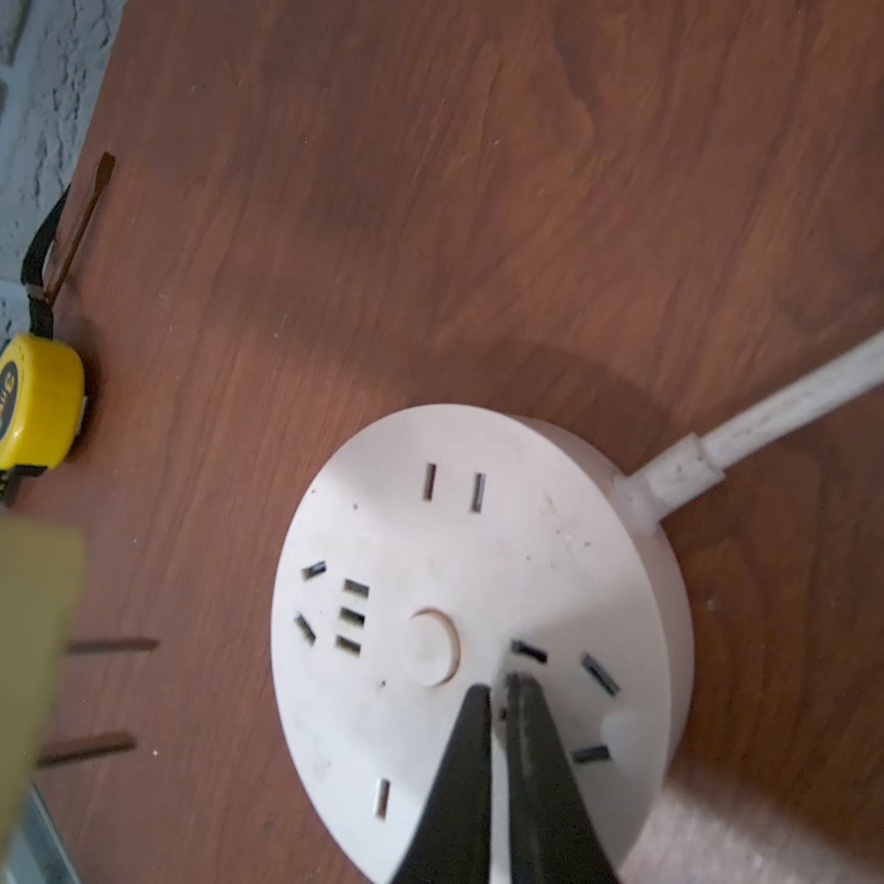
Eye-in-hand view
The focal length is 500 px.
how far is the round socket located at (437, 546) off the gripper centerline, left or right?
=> 1.6 centimeters left.
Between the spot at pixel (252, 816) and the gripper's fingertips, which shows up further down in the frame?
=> The spot at pixel (252, 816).
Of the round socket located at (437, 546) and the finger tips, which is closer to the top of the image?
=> The round socket located at (437, 546).
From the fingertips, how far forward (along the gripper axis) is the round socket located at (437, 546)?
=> Approximately 2.0 centimeters.
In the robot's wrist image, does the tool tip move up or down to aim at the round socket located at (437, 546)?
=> Up.
